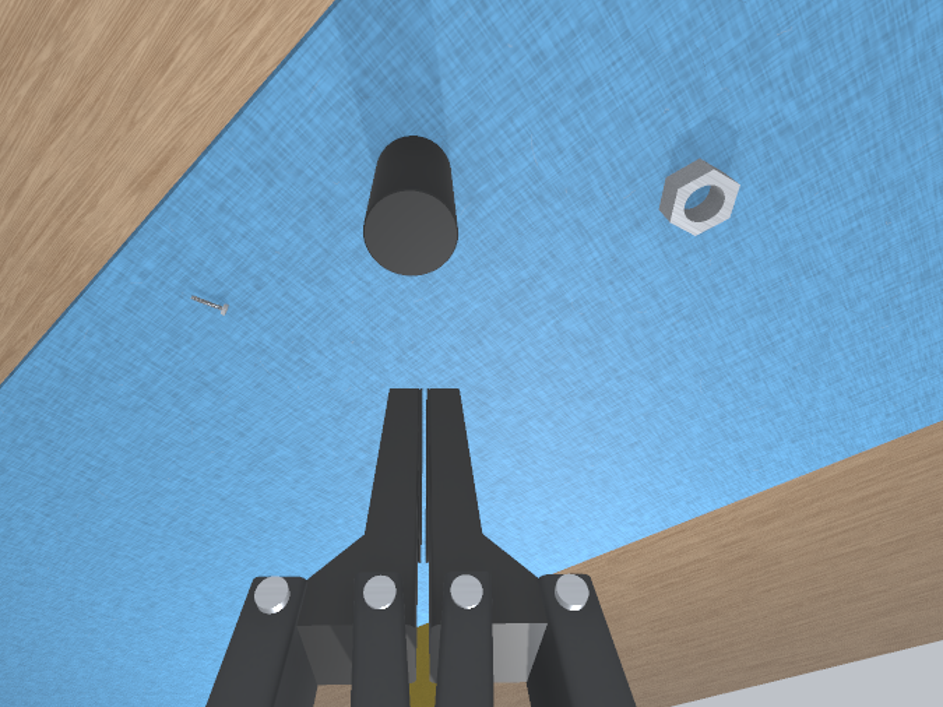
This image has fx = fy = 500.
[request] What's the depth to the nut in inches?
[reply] around 10.9 in
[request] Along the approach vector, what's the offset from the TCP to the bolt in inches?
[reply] around 7.3 in
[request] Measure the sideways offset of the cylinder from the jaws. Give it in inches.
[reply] left 0.2 in
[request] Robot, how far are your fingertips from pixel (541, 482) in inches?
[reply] around 14.1 in
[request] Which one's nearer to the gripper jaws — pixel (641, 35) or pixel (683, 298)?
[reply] pixel (641, 35)
